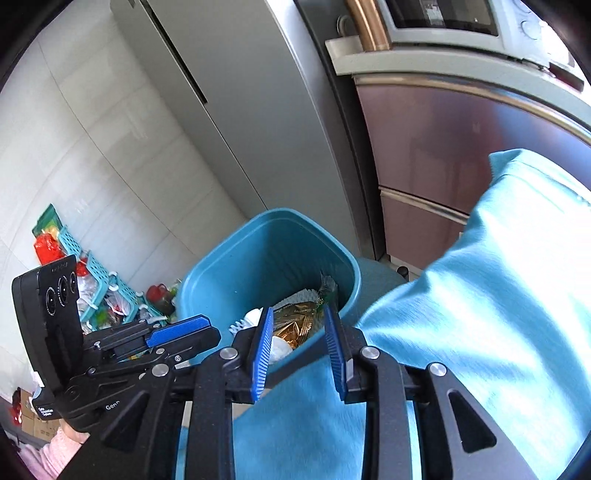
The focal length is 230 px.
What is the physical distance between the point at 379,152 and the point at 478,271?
19.20 inches

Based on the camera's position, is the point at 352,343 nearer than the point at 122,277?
Yes

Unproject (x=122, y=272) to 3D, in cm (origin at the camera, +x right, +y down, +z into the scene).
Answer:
(-93.5, 8.8, 95.4)

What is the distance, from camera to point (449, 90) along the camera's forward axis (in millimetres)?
249

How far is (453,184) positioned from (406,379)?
50.8cm

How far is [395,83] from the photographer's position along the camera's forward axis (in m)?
0.316

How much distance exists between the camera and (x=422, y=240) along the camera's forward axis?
1.958 ft

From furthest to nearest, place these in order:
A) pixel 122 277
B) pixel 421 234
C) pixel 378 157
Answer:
1. pixel 122 277
2. pixel 421 234
3. pixel 378 157

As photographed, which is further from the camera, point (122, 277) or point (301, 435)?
point (122, 277)

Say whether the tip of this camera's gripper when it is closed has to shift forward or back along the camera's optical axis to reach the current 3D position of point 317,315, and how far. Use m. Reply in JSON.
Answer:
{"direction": "forward", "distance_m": 0.173}

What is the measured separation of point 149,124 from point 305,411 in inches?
48.19

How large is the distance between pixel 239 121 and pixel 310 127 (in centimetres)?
28.6

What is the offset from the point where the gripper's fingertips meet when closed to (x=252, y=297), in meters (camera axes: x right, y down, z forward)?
(-0.076, 0.034, 0.245)

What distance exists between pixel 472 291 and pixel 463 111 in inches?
14.94

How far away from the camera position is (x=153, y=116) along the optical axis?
782 millimetres

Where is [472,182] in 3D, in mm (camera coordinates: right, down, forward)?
(376, -156, 356)

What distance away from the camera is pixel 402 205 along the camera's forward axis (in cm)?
55.6

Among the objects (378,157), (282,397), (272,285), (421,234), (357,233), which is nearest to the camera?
(282,397)

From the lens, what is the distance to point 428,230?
549 millimetres

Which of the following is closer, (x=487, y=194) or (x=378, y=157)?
(x=487, y=194)

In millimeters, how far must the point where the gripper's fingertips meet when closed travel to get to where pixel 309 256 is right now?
193

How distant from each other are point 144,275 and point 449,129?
4.627 ft

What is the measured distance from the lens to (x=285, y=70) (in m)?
0.358

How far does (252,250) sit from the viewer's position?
33.1cm

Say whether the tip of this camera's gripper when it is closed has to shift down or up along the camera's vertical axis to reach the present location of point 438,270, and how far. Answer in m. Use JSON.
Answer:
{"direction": "up", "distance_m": 0.028}

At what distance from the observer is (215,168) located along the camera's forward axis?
3.442 feet

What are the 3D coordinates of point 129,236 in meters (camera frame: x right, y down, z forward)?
(-0.854, -0.099, 0.927)
